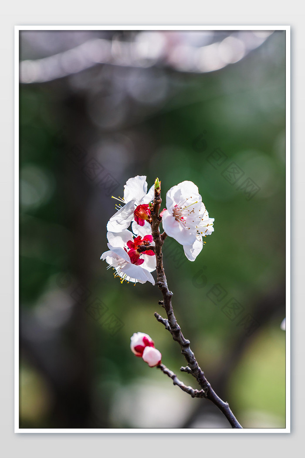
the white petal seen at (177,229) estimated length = 16 millimetres.
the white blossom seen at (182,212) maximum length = 26 millimetres.
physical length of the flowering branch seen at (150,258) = 109 millimetres.
